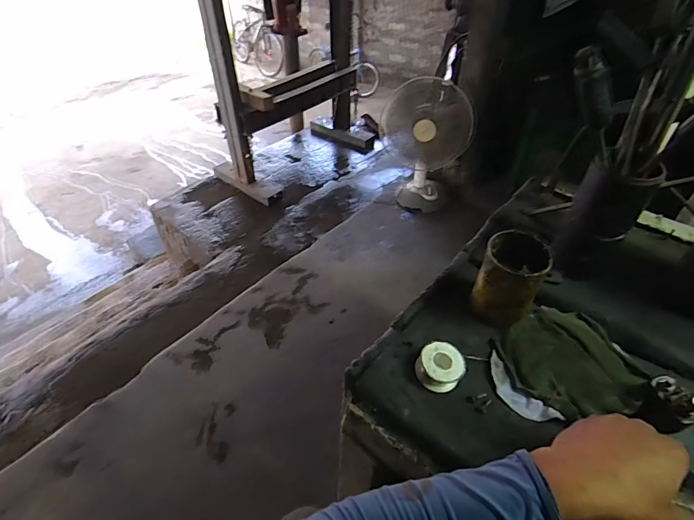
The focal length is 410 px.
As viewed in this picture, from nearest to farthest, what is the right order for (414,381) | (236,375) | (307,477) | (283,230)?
(414,381)
(307,477)
(236,375)
(283,230)

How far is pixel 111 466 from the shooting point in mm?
1239

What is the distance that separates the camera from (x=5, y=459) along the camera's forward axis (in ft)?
5.213

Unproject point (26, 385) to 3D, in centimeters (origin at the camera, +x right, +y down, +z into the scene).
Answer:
(-134.7, 52.8, 171.5)

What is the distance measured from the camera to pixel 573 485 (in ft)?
0.975

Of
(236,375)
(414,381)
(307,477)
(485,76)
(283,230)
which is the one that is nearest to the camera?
(414,381)

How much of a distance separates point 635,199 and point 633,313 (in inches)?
6.30

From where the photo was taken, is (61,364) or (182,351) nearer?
(182,351)

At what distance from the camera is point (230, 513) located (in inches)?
47.75

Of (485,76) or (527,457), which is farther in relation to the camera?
(485,76)

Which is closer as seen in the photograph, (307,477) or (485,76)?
(307,477)

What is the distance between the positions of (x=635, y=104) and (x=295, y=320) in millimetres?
1347

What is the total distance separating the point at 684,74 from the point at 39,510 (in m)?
1.696

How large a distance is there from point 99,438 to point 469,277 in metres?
1.301

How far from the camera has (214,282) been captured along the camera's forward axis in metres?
2.333

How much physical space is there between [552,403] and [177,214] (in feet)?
8.778

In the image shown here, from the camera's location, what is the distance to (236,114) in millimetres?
2544

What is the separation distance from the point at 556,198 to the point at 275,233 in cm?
201.2

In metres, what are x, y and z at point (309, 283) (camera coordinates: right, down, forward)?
(-0.168, 0.104, 1.839)

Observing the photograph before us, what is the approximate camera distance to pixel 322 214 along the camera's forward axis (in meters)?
2.791

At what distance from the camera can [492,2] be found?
6.202ft

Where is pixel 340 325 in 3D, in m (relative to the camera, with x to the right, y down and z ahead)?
(-0.025, 0.254, 1.591)

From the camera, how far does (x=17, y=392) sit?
5.600 feet
